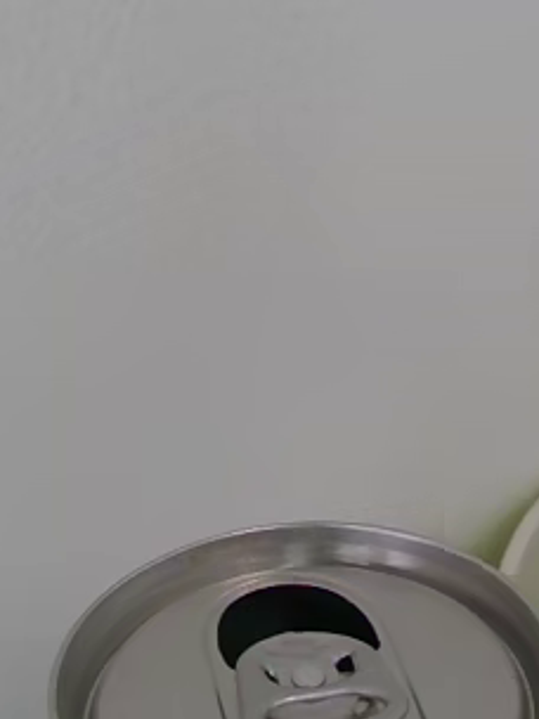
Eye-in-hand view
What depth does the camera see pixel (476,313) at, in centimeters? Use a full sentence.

Pixel (476,313) appears at a camera distance of 28.1 cm.

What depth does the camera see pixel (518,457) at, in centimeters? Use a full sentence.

Pixel (518,457) appears at a camera distance of 31.8 cm.

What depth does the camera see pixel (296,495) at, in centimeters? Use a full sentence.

Pixel (296,495) appears at a camera distance of 27.5 cm.

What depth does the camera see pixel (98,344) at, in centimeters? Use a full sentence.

Pixel (98,344) appears at a camera distance of 22.7 cm.

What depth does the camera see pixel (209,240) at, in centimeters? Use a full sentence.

Pixel (209,240) appears at a camera distance of 23.1 cm.

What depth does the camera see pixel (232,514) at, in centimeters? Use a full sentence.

Pixel (232,514) appears at a camera distance of 26.6 cm.

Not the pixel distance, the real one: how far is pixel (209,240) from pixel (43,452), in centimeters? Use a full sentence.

A straight line from pixel (209,240) to pixel (43,452) would be 6.6 cm long.

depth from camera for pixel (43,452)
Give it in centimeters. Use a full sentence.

Along the camera's viewing axis, pixel (43,452) is 22.9 cm out.

